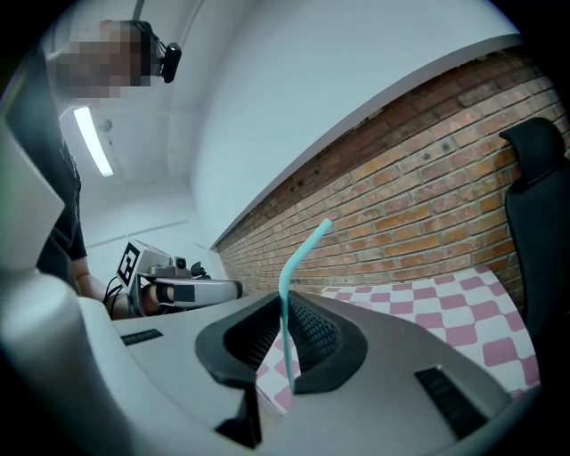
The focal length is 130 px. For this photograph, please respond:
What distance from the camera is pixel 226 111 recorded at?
889mm

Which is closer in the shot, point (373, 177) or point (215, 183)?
point (373, 177)

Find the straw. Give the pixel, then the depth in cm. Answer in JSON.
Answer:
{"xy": [284, 311], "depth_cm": 10.2}

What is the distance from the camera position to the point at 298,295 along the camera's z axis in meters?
0.099

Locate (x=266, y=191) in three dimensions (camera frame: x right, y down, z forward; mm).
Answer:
(-116, -223, 814)

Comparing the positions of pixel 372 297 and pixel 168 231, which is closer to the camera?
pixel 372 297

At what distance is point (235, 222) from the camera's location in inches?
50.28

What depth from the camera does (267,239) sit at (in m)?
1.113

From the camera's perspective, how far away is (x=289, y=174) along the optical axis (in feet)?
2.273

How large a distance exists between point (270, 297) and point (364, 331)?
0.068 meters

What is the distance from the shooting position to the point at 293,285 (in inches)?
39.58

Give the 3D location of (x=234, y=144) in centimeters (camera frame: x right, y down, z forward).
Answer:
(-38.7, -62.7, 89.7)

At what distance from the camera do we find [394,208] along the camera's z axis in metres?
0.437

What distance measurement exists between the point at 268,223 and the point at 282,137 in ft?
2.090

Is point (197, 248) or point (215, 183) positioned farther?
point (197, 248)

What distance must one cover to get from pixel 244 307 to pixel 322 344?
5.3 cm

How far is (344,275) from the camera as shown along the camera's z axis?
66.7 cm

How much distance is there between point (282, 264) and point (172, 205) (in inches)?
107.53
